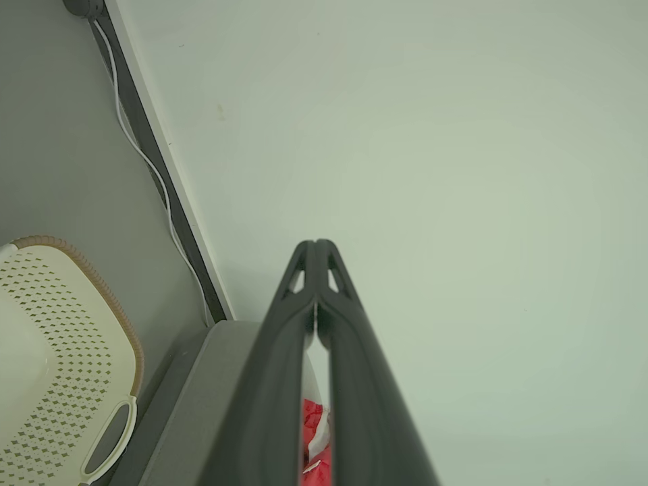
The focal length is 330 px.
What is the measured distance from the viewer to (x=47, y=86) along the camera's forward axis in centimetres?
29.6

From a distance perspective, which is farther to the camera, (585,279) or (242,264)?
(242,264)

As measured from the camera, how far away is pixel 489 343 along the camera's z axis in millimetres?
525

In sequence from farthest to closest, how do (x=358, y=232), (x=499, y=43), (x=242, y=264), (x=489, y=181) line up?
(x=242, y=264), (x=358, y=232), (x=489, y=181), (x=499, y=43)

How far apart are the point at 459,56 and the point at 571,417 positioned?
0.611 metres

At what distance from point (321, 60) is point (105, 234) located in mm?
321

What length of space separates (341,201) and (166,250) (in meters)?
0.268

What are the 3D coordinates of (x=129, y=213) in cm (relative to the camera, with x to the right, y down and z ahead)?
(-25.1, -3.8, 40.6)

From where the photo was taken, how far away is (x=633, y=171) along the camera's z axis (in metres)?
0.380

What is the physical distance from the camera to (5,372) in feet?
0.882

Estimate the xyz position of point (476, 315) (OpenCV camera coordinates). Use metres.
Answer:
(0.224, 0.107, 0.501)

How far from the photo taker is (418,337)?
1.803ft

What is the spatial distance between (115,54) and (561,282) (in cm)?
63.3

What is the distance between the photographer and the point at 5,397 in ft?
0.876

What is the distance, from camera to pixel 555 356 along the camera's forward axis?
51.0 centimetres

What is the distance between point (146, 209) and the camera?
1.433 feet

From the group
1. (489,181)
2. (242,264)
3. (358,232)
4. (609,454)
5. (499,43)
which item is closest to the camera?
(499,43)

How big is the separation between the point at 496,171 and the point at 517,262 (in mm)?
133

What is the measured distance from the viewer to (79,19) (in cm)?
32.5

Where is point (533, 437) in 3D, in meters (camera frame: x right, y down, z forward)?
(0.385, 0.357, 0.621)

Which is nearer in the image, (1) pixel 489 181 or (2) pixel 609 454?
(1) pixel 489 181

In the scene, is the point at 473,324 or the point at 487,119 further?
the point at 473,324

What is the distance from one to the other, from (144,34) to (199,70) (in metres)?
0.079
